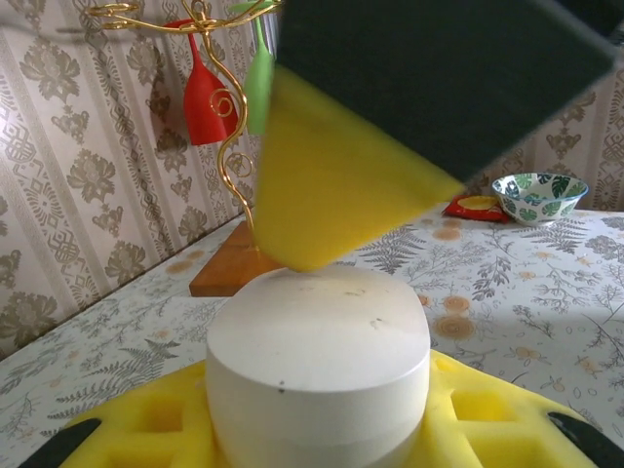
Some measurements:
### the depth at the spot at (x=44, y=365)?
41.0cm

### Could you estimate how far the case @ (x=317, y=361) is from the camera?
5.9cm

### How far is the spot at (x=162, y=99) from me, looking through this camera?
60.0cm

### Camera-to-spot at (x=287, y=131) range?
6.0cm

### The spot at (x=229, y=48) is it farther from camera than the spot at (x=595, y=331)? Answer yes or no.
Yes

### what is distance of the spot at (x=60, y=196) to the camera
48.5cm

### From where this photo was taken, how far away is the spot at (x=309, y=309)?
7.5cm

### Can you estimate how far the spot at (x=60, y=196) is from the case @ (x=317, y=361)?
54.2cm

